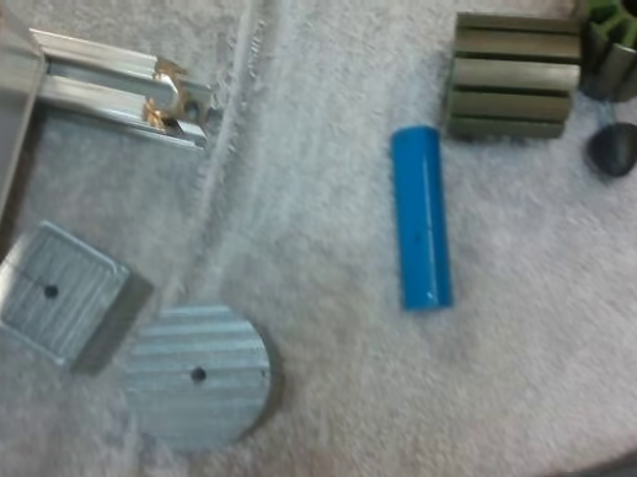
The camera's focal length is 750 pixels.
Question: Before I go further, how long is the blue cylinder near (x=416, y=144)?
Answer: 6.5 cm

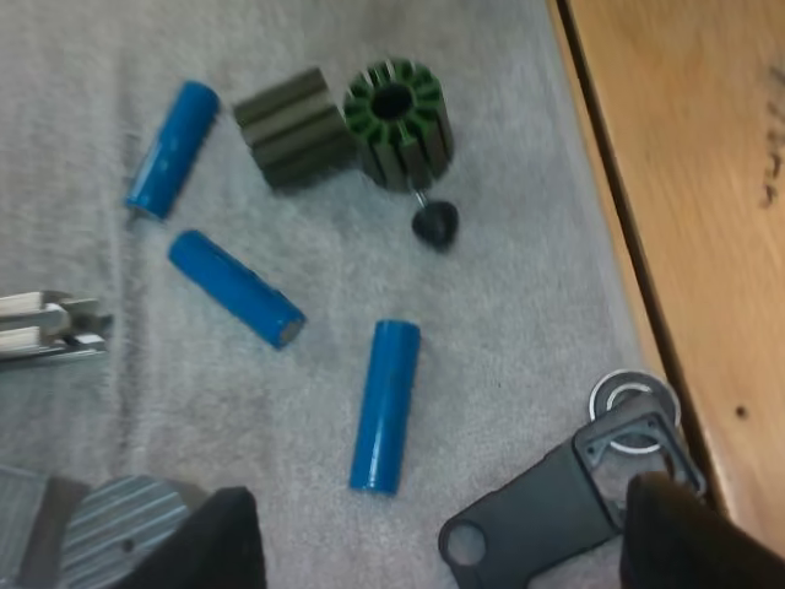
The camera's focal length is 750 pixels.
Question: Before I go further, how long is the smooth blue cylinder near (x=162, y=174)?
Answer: 6.6 cm

